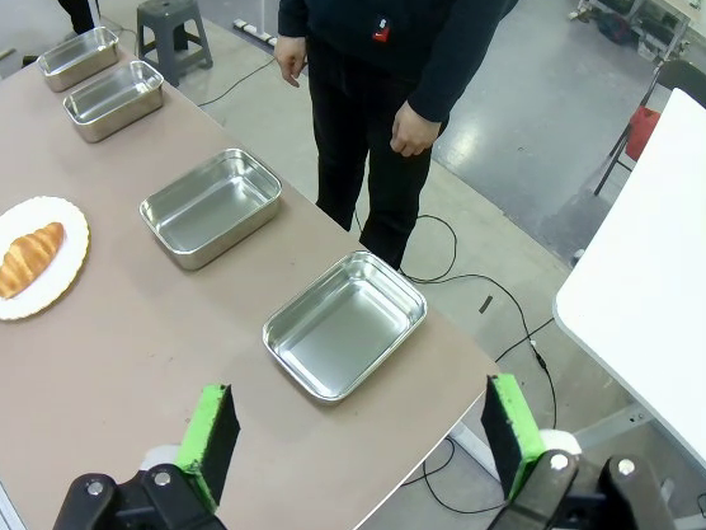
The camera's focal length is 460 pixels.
is the croissant at pixel (28, 258) nearer to camera compared to the point at (67, 453)
No.
Along the viewing direction, how far away is the point at (544, 397)?
148.1 cm.
Estimate how far from the lens the point at (89, 428) is.
47.5 cm.
In this picture, how far from the camera is the point at (274, 103)?
221.4 cm.
what depth is the point at (217, 103) at
217.9 cm.
Distance from camera to the point at (0, 56) minus distance to the point at (399, 360): what is it?
160.8 cm.
Let me check the distance from the croissant at pixel (28, 258) to the point at (89, 428).
26.6 cm.
